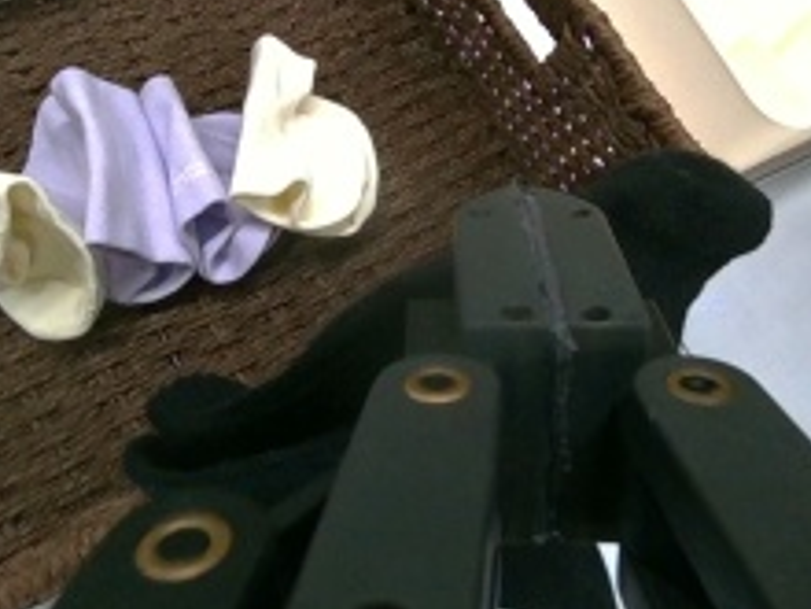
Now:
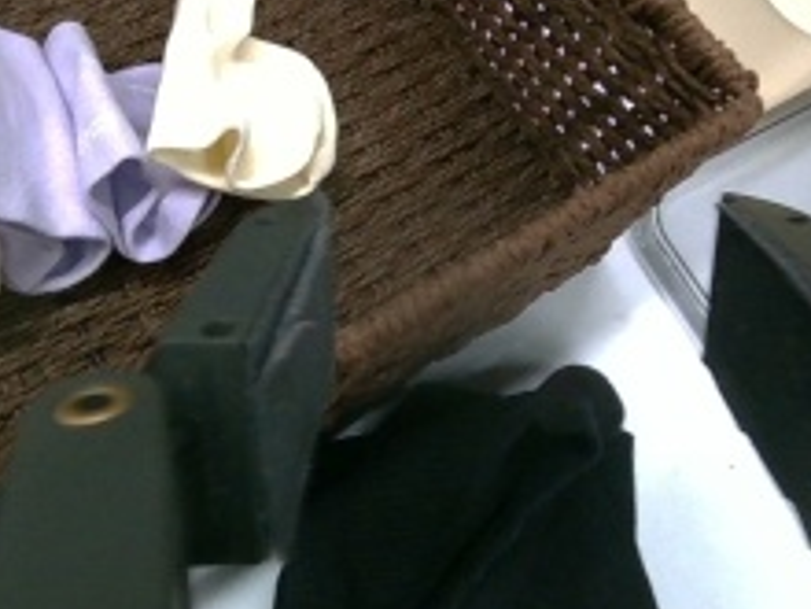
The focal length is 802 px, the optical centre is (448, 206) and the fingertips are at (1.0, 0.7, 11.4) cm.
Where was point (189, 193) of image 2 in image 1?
[257, 228]
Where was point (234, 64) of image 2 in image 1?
[296, 118]
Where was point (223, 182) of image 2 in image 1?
[287, 222]
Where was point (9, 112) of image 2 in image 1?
[120, 157]
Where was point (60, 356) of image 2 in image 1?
[146, 355]
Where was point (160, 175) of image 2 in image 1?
[236, 213]
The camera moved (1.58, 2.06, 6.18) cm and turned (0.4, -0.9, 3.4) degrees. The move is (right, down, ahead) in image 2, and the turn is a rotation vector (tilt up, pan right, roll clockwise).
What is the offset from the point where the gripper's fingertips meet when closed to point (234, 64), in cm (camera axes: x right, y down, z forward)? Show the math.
Same point in image 1: (296, 118)
Lens distortion: small
With the camera's turn undone = (296, 118) rotated by (-0.4, 0.9, -3.4) degrees = (304, 133)
Shift in x = 304 - 234 = 70 px
Pixels from centre = 304 - 448 = -144 px
Depth = (focal length * move right - pixels from centre * move ahead) / shift = (802 * 1.58 - (-144) * 6.18) / 70 = (1267.16 - (-889.92)) / 70 = 2157.08 / 70 = 30.8 cm
Right of the camera = (x - centre x) * depth / focal length = (234 - 448) * 30.8 / 802 = -8.2 cm
Down from the camera = (y - centre y) * depth / focal length = (64 - 206) * 30.8 / 802 = -5.5 cm
Offset = (right, down, depth) - fingertips = (-8.2, -5.5, 30.8) - (1.0, 0.7, 11.4) = (-9.2, -6.2, 19.4) cm
Between the fingers? no
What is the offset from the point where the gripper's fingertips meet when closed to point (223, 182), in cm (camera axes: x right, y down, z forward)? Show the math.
Same point in image 1: (287, 222)
Lens distortion: small
With the camera's turn undone = (287, 222) rotated by (-0.4, 0.9, -3.4) degrees = (301, 237)
Shift in x = 301 - 223 = 78 px
Pixels from centre = 301 - 448 = -147 px
Depth = (focal length * move right - pixels from centre * move ahead) / shift = (802 * 1.58 - (-147) * 6.18) / 78 = (1267.16 - (-908.46)) / 78 = 2175.62 / 78 = 27.9 cm
Right of the camera = (x - centre x) * depth / focal length = (223 - 448) * 27.9 / 802 = -7.8 cm
Down from the camera = (y - centre y) * depth / focal length = (182 - 206) * 27.9 / 802 = -0.8 cm
Offset = (right, down, depth) - fingertips = (-7.8, -0.8, 27.9) - (1.0, 0.7, 11.4) = (-8.8, -1.5, 16.5) cm
Between the fingers? no
